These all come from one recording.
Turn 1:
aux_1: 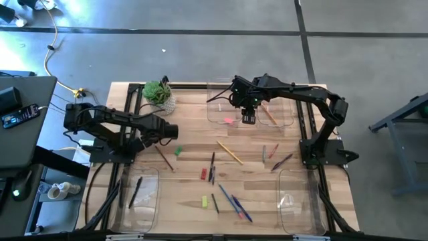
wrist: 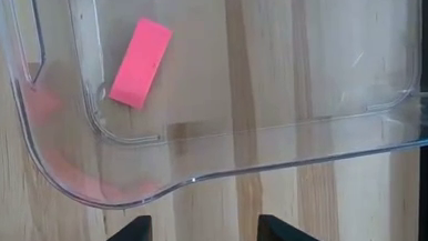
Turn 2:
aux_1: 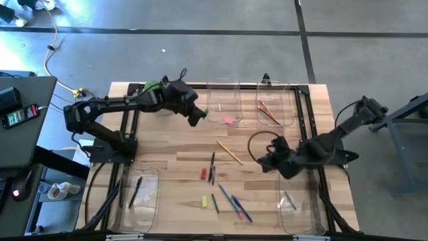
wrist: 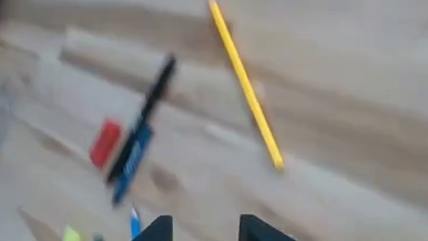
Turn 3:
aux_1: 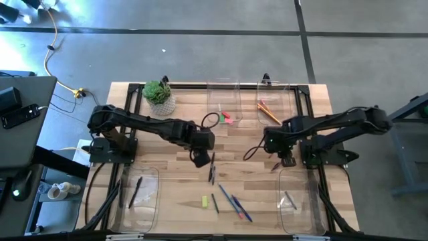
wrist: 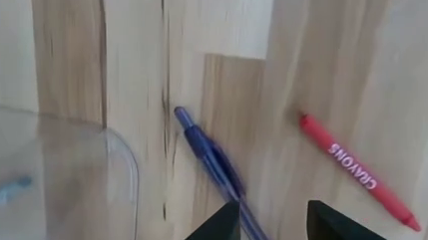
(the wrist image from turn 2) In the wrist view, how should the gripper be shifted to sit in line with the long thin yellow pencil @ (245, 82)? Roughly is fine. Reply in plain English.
You'd go 5 centimetres to the right and 2 centimetres up.
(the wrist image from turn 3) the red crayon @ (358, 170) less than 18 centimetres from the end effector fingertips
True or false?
True.
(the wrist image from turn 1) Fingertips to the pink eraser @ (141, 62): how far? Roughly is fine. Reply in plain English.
I'd put it at 14 centimetres.
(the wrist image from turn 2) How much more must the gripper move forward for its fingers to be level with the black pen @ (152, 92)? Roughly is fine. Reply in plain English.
Around 26 centimetres to go.
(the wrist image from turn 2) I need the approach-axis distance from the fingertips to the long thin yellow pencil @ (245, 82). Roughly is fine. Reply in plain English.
Estimated 21 centimetres.
